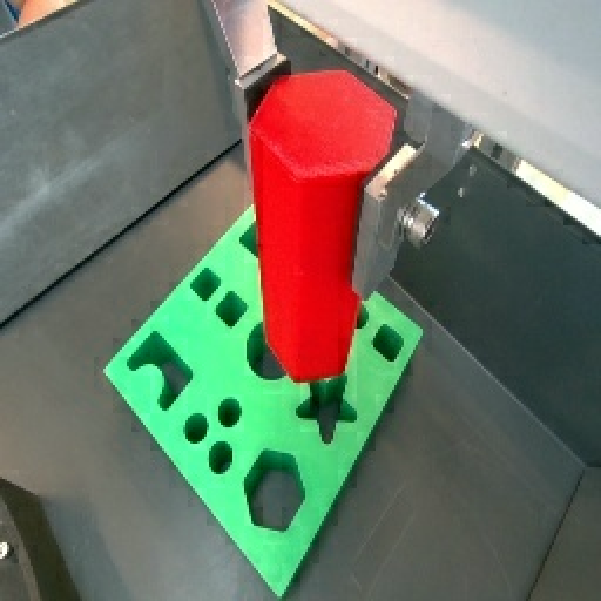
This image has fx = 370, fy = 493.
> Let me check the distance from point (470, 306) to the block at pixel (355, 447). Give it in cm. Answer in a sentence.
It comes to 18 centimetres.
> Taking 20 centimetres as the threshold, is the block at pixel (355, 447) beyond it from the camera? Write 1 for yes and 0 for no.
1
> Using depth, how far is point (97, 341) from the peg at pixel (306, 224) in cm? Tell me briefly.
approx 38 centimetres
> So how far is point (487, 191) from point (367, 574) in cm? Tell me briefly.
Estimated: 28 centimetres.
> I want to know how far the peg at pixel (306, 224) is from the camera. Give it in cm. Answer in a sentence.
It's 12 centimetres away.
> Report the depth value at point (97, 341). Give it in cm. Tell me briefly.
Looks like 42 centimetres.
